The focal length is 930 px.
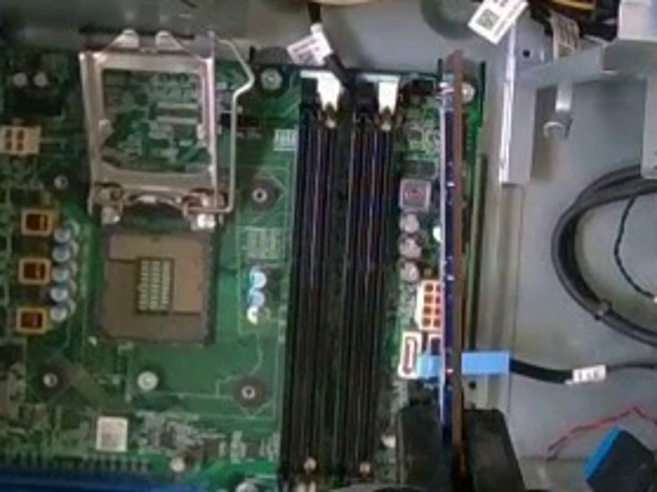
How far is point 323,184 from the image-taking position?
1.130ft

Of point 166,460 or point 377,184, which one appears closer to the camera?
point 377,184

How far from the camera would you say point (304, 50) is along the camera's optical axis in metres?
0.349

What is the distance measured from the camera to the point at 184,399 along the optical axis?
1.194ft

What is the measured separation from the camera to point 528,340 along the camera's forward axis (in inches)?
14.58

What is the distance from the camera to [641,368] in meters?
0.364

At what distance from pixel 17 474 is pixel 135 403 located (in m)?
0.051

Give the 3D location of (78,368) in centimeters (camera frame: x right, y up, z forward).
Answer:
(-9.4, -4.5, 36.4)

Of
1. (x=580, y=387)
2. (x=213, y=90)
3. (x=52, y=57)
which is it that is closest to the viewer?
(x=213, y=90)

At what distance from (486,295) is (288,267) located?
0.078 m

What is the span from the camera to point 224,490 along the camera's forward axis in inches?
14.49

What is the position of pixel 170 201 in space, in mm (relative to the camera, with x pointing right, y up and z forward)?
(-58, 17, 347)

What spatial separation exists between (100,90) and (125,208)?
4.6 cm

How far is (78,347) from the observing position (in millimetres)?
363

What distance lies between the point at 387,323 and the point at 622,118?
0.121 metres

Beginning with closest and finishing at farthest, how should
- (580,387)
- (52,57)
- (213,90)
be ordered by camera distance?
(213,90), (52,57), (580,387)

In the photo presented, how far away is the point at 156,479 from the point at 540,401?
5.95 inches

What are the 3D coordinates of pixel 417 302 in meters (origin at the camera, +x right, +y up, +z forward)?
(0.033, -0.020, 0.348)

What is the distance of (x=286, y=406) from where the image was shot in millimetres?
356

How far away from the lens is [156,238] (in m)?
0.353

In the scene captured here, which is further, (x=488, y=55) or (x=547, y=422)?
(x=547, y=422)

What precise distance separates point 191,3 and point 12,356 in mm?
173
